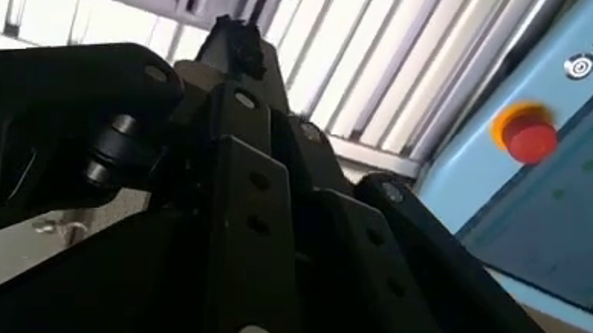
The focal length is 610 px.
<question>Across, is the red button bigger than 0.05 metres?
(a) Yes
(b) No</question>
<answer>b</answer>
